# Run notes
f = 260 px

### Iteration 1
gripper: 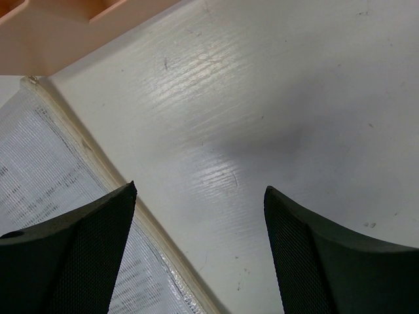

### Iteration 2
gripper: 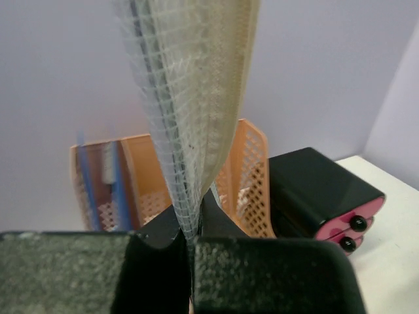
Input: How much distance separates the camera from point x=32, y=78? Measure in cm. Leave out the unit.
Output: 40.8
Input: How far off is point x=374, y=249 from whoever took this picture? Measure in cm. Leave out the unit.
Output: 60.2
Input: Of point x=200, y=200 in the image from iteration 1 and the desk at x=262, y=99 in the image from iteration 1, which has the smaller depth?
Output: desk at x=262, y=99 in the image from iteration 1
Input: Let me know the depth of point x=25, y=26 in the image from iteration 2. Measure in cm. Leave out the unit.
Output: 37.4
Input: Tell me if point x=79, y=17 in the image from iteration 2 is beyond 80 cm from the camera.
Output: no
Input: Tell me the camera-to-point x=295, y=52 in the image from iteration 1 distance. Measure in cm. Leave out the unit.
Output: 18.5
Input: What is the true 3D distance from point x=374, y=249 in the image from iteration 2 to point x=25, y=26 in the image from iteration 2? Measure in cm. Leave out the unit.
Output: 81.3
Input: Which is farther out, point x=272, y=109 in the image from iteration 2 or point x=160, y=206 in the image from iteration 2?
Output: point x=272, y=109 in the image from iteration 2
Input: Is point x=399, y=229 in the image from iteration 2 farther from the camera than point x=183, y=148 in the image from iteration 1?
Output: yes
